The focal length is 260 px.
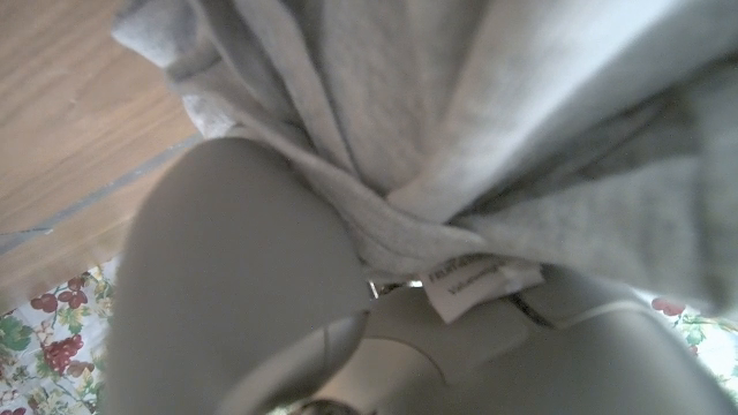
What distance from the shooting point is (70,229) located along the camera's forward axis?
27.4 centimetres

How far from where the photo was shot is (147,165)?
22.2cm

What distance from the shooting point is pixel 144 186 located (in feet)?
0.854

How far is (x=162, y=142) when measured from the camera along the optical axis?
0.200 m

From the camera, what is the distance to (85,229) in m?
0.295

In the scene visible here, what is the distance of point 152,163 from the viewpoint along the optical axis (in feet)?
0.732

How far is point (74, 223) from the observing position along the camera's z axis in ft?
0.856
